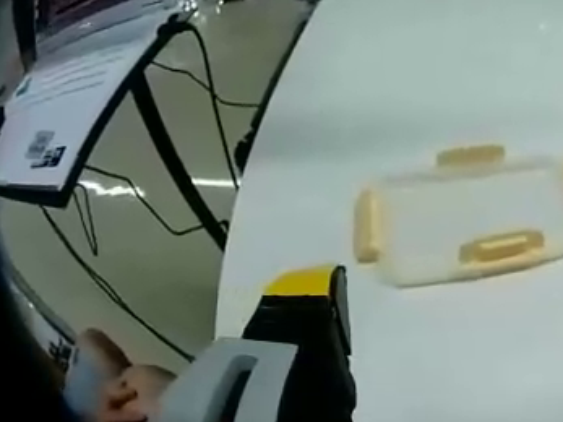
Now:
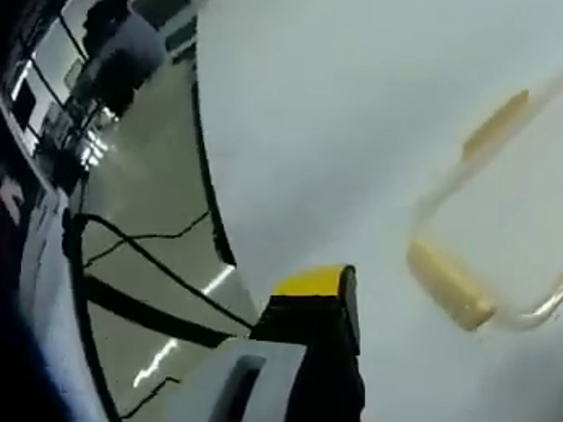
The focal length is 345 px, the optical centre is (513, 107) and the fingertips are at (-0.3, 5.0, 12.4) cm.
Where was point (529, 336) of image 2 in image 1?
[392, 291]
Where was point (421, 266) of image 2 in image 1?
[361, 205]
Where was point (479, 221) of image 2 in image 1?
[416, 206]
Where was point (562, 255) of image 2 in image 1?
[449, 259]
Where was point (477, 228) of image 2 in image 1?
[412, 209]
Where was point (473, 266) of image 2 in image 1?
[388, 229]
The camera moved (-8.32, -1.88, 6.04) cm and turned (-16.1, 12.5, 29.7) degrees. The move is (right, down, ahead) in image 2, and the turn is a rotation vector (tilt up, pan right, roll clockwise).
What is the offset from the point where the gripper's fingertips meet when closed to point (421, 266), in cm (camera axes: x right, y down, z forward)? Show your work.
Same point in image 1: (361, 205)
Lens distortion: significant, but it mostly cancels in the depth
Without the rotation = (361, 205) rotated by (16.1, -12.5, -29.7) degrees = (329, 198)
Shift in x = 329 − 421 = -92 px
Pixels from centre = 329 − 513 = -184 px
Depth = (focal length × move right − pixels from centre × move ahead) ÷ shift = (345 × (-8.32) − (-184) × 6.04) ÷ (-92) = (-2870.4 − (-1111.36)) ÷ (-92) = -1759.04 ÷ (-92) = 19.1 cm
Right of the camera ≈ -5.7 cm
Down from the camera ≈ 9.8 cm
Offset = (right, down, depth) − fingertips = (-5.7, 9.8, 19.1) − (-0.3, 5.0, 12.4) = (-5.4, 4.8, 6.7) cm
Would the fingertips close on that exact spot? no
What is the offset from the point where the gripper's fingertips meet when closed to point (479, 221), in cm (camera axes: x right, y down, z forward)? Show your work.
Same point in image 1: (416, 206)
Lens distortion: small
Without the rotation = (416, 206) rotated by (16.1, -12.5, -29.7) degrees = (380, 168)
Shift in x = 380 − 479 = -99 px
Pixels from centre = 380 − 513 = -133 px
Depth = (focal length × move right − pixels from centre × move ahead) ÷ shift = (345 × (-8.32) − (-133) × 6.04) ÷ (-99) = (-2870.4 − (-803.32)) ÷ (-99) = -2067.08 ÷ (-99) = 20.9 cm
Right of the camera ≈ -2.2 cm
Down from the camera ≈ 7.2 cm
Offset = (right, down, depth) − fingertips = (-2.2, 7.2, 20.9) − (-0.3, 5.0, 12.4) = (-1.9, 2.2, 8.5) cm
Would the fingertips close on that exact spot? no
